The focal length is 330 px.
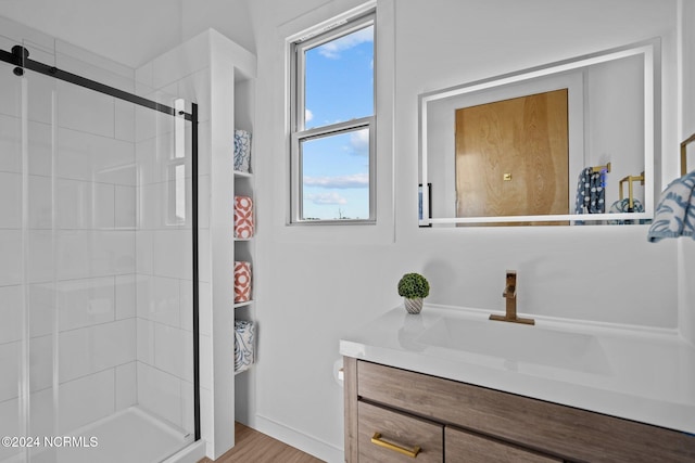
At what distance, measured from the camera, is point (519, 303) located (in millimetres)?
1276

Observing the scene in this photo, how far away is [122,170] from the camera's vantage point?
1.57m

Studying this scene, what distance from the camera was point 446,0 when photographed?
141 centimetres

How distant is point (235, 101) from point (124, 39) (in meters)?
0.85

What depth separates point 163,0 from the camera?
2.36 m

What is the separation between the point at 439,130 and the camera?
56.9 inches

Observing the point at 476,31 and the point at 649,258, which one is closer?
the point at 649,258

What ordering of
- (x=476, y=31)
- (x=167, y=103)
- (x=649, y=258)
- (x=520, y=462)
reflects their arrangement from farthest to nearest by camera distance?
(x=167, y=103), (x=476, y=31), (x=649, y=258), (x=520, y=462)

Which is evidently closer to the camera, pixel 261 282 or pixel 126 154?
pixel 126 154

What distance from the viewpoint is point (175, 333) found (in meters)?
1.77

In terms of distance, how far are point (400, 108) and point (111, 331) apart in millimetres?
1685

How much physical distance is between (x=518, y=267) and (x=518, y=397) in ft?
1.98

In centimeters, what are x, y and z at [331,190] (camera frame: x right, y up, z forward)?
(-9, 22, 182)

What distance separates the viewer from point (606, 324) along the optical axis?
3.69 ft

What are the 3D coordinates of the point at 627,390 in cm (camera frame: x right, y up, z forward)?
(58, -33, 69)

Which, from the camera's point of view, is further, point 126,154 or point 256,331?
point 256,331

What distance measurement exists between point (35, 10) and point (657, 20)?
286cm

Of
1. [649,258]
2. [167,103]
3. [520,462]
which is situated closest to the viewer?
[520,462]

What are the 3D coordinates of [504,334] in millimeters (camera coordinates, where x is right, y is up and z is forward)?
(547, -360, 1166)

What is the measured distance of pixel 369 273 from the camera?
1.62m

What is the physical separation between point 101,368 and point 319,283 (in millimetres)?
1056

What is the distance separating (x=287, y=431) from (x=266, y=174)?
1.48 metres

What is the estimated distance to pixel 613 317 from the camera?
113 cm
